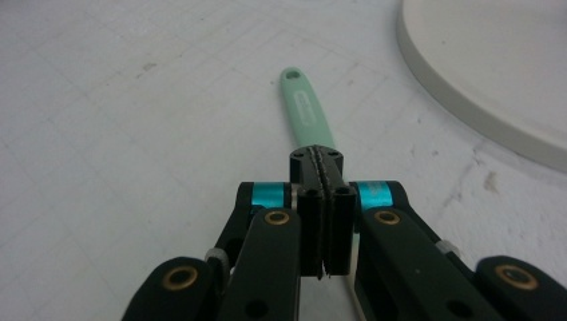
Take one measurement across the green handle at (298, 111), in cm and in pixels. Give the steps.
Physical size ≈ 1.8 cm
Edge pixels: (287, 116), (320, 104)
Size in the image = √((320 - 287)² + (116 - 104)²) = 35 px
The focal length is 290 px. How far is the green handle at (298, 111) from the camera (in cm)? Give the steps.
Depth = focal length · physical size / size in the image = 290 · 1.8 / 35 = 14.9 cm
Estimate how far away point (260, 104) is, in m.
0.161
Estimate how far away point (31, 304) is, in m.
0.113
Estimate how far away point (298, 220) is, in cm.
6.9
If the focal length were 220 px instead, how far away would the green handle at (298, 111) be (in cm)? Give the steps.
Depth = focal length · physical size / size in the image = 220 · 1.8 / 35 = 11.3 cm
